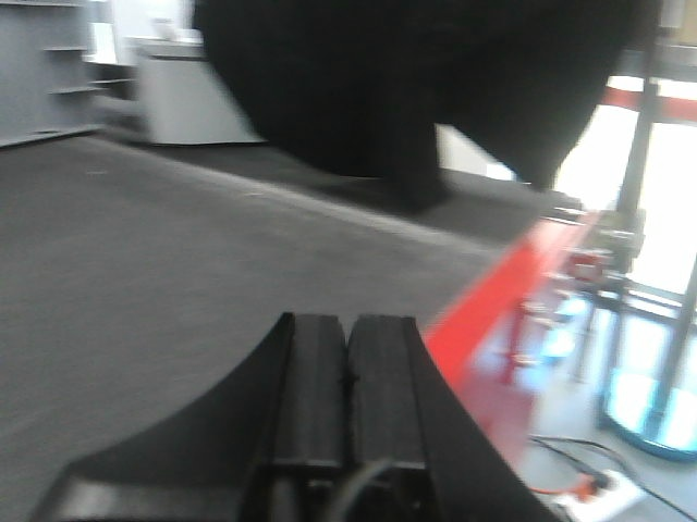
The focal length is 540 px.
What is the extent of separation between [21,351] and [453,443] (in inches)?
14.59

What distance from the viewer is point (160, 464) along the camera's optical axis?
0.215 ft

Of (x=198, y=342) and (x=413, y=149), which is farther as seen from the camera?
(x=413, y=149)

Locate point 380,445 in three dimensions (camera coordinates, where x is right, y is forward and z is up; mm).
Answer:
(6, 80, -32)

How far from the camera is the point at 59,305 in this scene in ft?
1.392

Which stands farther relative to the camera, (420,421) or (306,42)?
(306,42)

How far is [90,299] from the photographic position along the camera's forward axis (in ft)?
1.422

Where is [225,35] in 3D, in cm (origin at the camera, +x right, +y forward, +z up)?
(-12.5, 60.5, 22.4)

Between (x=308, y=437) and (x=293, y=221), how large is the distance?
0.546m

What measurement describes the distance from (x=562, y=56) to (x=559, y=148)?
0.369 ft

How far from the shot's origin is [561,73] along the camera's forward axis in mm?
545

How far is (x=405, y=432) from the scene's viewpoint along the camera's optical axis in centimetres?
8.3

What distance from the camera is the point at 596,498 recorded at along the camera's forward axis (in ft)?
3.832

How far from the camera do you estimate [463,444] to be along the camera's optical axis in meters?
0.080

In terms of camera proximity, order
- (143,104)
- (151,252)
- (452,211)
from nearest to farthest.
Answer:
(151,252), (452,211), (143,104)

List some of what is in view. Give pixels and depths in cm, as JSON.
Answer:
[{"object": "tabletop", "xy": [164, 272], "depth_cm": 48.7}]

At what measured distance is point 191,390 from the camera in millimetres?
333

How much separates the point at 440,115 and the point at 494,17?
13.2 cm
